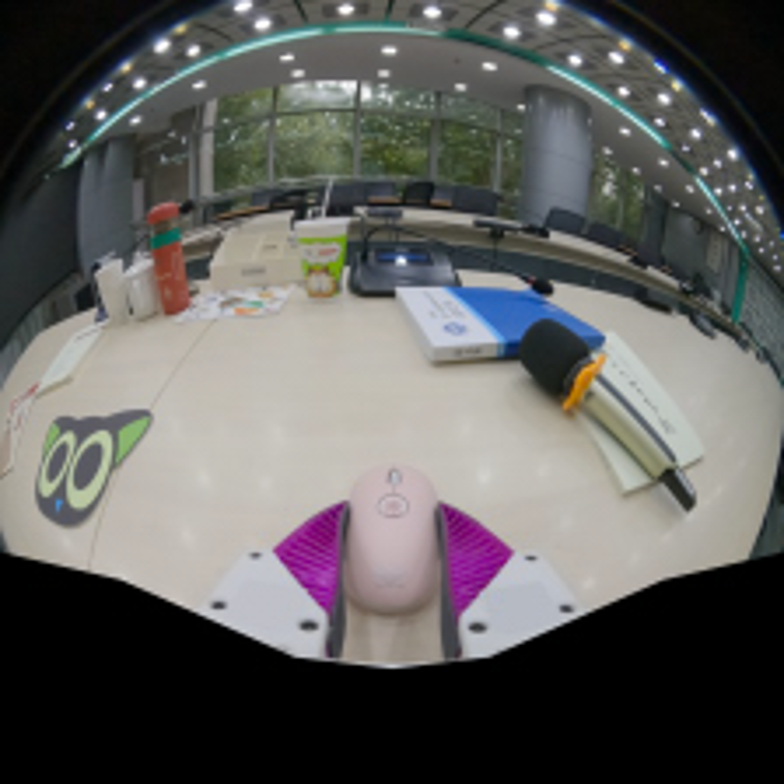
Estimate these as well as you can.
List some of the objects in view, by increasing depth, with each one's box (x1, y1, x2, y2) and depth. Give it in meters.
- black foam microphone: [518, 318, 696, 511], 0.273 m
- red bottle: [147, 203, 189, 315], 0.360 m
- blue and white box: [396, 287, 606, 364], 0.381 m
- green snack cup: [294, 220, 350, 301], 0.417 m
- beige storage box: [210, 210, 301, 290], 0.548 m
- black office chair: [402, 182, 434, 206], 2.349 m
- black office chair: [452, 186, 500, 217], 2.526 m
- black office chair: [546, 206, 584, 234], 2.589 m
- black office chair: [584, 220, 623, 248], 2.817 m
- black office chair: [252, 189, 284, 206], 3.291 m

